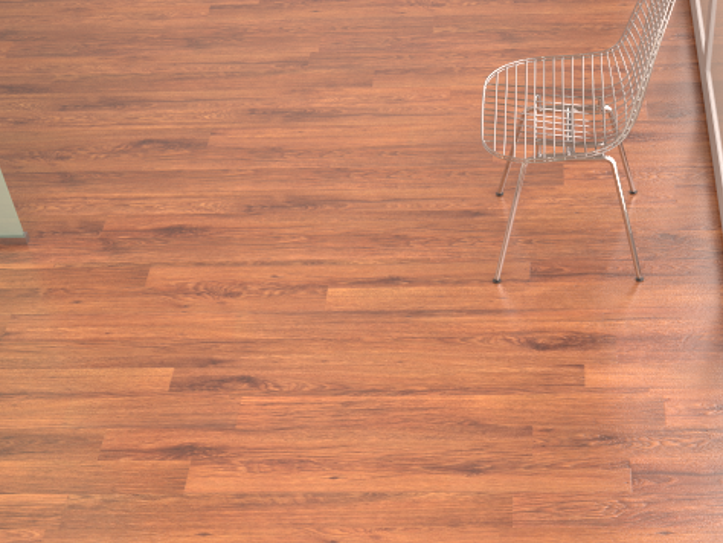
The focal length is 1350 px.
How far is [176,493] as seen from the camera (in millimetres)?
3675

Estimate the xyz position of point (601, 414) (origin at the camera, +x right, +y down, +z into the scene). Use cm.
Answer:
(67, 39, 374)

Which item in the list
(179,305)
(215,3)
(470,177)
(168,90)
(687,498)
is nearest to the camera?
(687,498)

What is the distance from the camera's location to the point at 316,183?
4.73 meters

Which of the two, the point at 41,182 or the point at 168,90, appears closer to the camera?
the point at 41,182

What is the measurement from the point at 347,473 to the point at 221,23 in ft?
8.23

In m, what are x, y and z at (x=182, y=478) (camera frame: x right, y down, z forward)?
(-0.49, 0.57, 3.72)

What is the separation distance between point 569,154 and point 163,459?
1473 millimetres

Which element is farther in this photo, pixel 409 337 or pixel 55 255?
pixel 55 255

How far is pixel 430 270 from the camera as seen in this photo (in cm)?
431

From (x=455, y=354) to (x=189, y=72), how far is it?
1.90 meters

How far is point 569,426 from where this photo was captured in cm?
372

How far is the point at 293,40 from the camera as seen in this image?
5473 millimetres

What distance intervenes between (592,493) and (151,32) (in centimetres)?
293

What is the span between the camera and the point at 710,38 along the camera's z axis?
475 centimetres

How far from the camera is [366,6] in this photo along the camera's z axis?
18.4ft

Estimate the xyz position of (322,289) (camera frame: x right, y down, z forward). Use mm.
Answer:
(-120, 58, 4291)

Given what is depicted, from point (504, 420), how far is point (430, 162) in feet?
4.19

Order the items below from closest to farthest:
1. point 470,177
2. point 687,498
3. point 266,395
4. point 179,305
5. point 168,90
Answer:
point 687,498 < point 266,395 < point 179,305 < point 470,177 < point 168,90

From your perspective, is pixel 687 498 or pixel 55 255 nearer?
pixel 687 498

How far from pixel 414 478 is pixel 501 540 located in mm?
328

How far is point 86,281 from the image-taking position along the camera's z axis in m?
4.43

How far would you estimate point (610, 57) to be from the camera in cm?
518
